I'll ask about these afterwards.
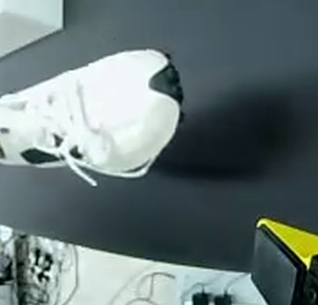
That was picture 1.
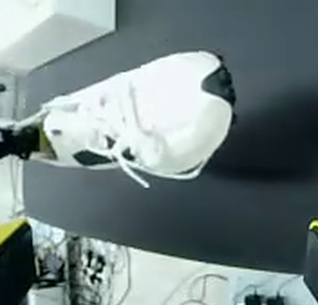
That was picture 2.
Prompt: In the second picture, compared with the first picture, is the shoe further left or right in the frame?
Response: right

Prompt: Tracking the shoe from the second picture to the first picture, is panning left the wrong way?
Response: no

